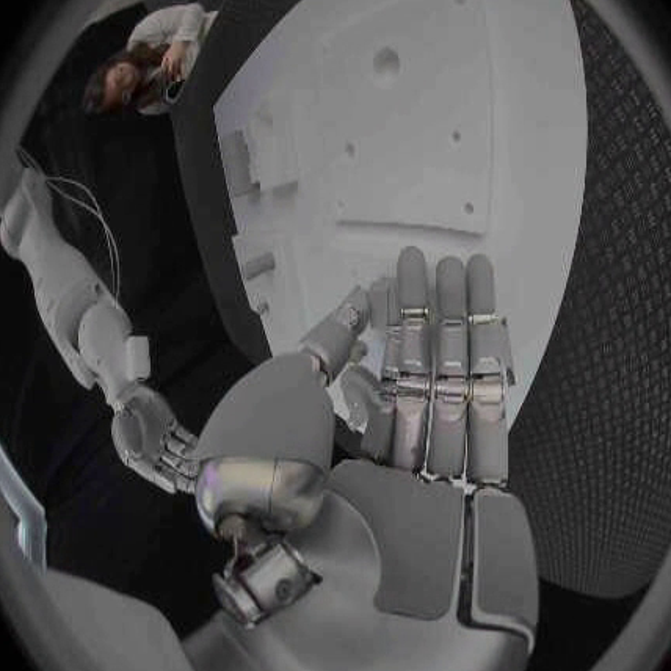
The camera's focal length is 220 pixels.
Query: Depth to the point at (485, 174), please. Tell me briefly.
Result: About 7.5 centimetres from the camera.
Query: What's the camera-distance offset of the point at (345, 184) beyond the point at (505, 192)? Tell me briefly.
Result: About 5.5 centimetres further away.
Query: For this image, determine the depth of the point at (185, 243). Tell me briefly.
Result: Depth: 56.7 centimetres.
Query: Give the depth of the point at (455, 215) relative to the camera. Tell me briefly.
Result: Close to 9.3 centimetres.
Query: What's the distance to the point at (518, 278) from the camera position? Tell me briefly.
Result: Approximately 8.8 centimetres.
Query: The point at (265, 160) is how far from the camera? Tell me briefly.
Result: Depth: 15.8 centimetres.
